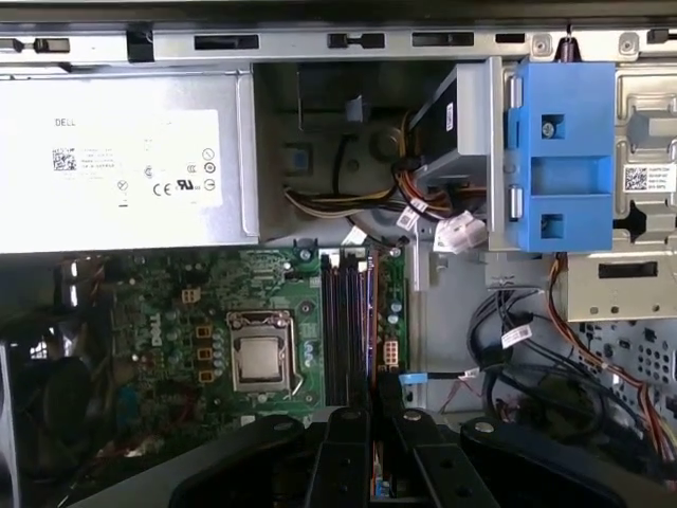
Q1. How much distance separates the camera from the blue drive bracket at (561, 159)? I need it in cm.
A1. 18.5 centimeters

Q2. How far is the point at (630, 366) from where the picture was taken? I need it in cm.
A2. 29.4 centimeters

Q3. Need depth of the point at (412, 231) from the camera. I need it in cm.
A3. 34.6 centimeters

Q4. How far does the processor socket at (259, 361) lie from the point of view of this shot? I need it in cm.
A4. 33.6 centimeters

